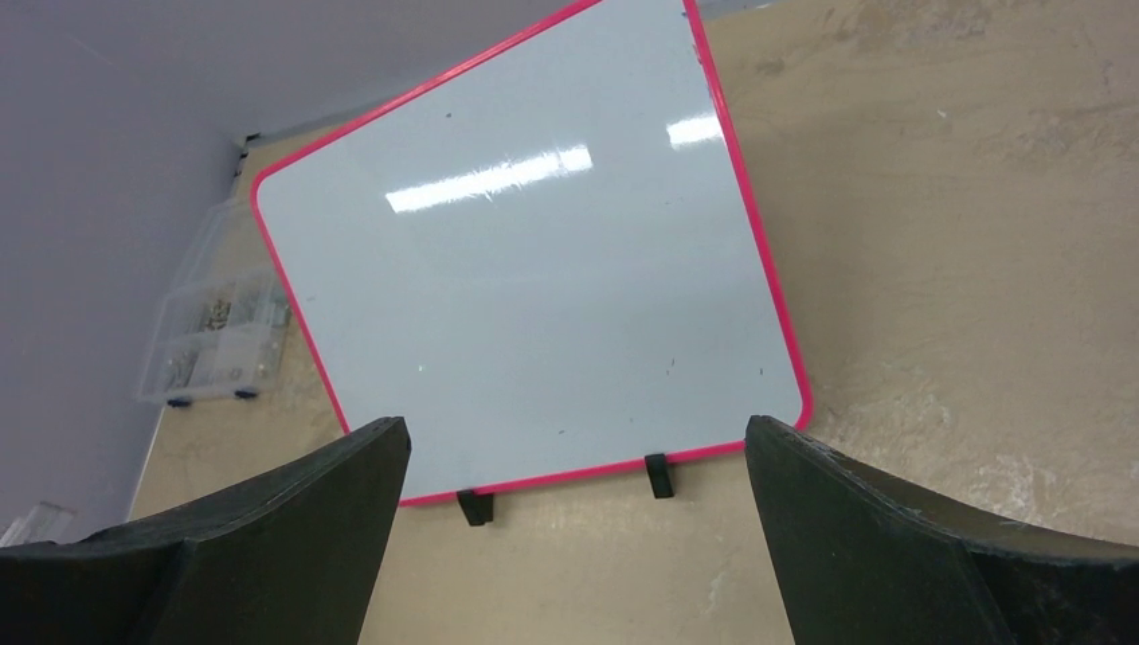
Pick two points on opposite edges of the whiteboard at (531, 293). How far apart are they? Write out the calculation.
Physical size ~ 27.6 cm
Endpoints: (461, 66), (588, 475)
Size in the image = sqrt((588 - 461)**2 + (475 - 66)**2) = 428 px
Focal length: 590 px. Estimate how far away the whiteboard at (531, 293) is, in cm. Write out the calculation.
Depth = focal length * physical size / size in the image = 590 * 27.6 / 428 = 38.0 cm
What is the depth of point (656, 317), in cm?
35.6
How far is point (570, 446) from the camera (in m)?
0.399
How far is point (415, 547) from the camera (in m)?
0.475
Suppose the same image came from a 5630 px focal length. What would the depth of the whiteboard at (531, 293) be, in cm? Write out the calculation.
Depth = focal length * physical size / size in the image = 5630 * 27.6 / 428 = 363.1 cm
